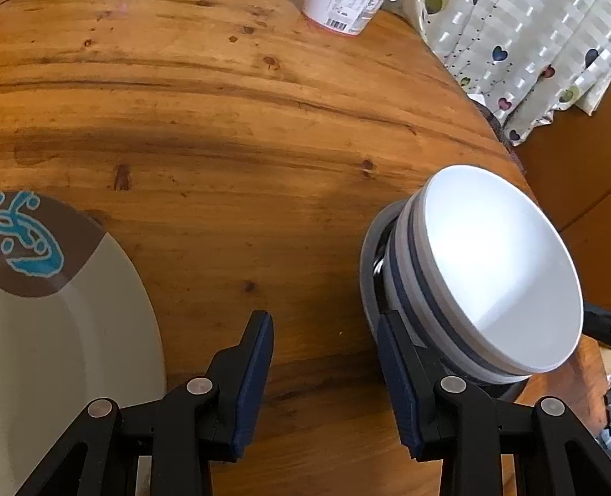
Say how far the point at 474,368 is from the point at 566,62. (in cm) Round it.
98 centimeters
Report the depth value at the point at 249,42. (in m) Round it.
0.29 meters
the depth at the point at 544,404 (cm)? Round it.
6 centimeters
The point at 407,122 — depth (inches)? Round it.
12 inches
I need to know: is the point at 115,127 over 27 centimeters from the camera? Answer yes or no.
no
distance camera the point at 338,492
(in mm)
132 millimeters
